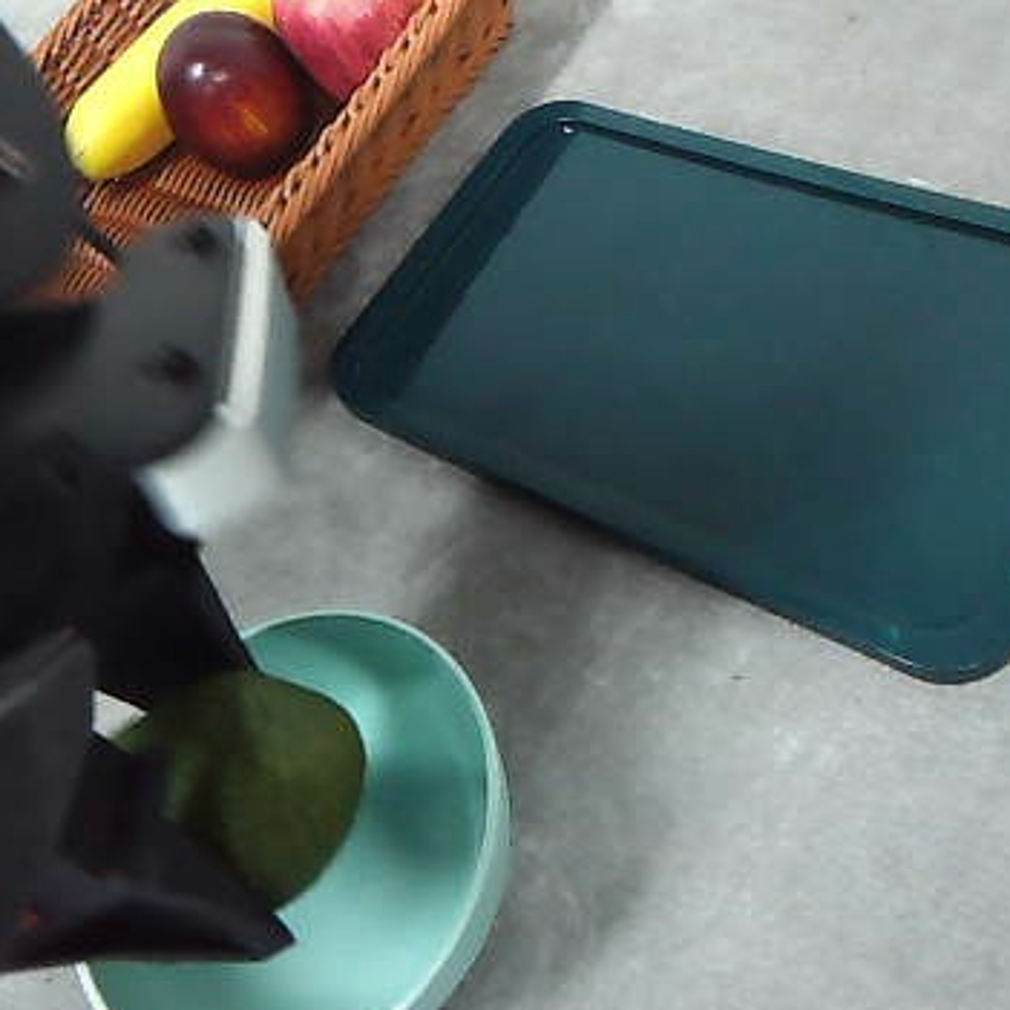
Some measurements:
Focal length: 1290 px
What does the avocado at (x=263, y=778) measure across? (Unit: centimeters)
I'd say 4.9 centimeters.

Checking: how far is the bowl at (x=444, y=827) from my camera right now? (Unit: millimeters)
Approximately 363 millimeters.

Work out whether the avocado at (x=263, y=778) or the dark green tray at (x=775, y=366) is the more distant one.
The dark green tray is more distant.

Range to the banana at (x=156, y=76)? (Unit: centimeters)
Maybe 53.4 centimeters.

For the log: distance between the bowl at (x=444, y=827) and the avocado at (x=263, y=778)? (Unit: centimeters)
Roughly 11.0 centimeters in a straight line.

